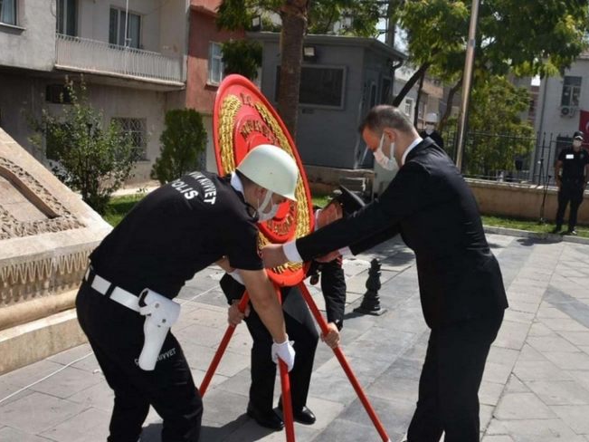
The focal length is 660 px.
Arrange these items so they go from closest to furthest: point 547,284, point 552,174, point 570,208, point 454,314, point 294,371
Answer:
point 454,314 < point 294,371 < point 547,284 < point 570,208 < point 552,174

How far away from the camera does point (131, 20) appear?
20652 millimetres

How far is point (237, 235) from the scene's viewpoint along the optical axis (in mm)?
2832

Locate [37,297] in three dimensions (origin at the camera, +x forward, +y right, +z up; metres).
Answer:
(4.98, -1.94, -0.58)

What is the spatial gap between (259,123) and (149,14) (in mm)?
18797

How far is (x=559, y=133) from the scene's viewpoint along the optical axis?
115 ft

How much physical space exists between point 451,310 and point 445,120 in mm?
16397

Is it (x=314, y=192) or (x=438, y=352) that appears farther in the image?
(x=314, y=192)

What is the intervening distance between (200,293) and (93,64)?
40.8 feet

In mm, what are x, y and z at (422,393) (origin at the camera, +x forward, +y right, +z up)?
(3705, 710, -960)

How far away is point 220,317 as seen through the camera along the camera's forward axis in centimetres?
652

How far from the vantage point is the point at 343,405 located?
460 centimetres

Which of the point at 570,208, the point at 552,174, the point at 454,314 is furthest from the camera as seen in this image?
the point at 552,174

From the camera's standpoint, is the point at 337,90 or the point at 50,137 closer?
the point at 50,137

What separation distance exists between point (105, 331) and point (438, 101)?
153 feet

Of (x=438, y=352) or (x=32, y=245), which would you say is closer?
(x=438, y=352)

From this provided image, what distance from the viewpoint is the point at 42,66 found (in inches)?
643

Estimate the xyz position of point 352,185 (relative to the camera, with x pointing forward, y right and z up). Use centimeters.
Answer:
(1523, 133, 82)

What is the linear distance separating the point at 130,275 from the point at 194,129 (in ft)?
30.8

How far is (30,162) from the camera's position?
5.71 metres

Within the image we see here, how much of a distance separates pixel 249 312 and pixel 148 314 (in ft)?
4.30

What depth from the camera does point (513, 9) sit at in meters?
12.6

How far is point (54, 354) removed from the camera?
5098 mm
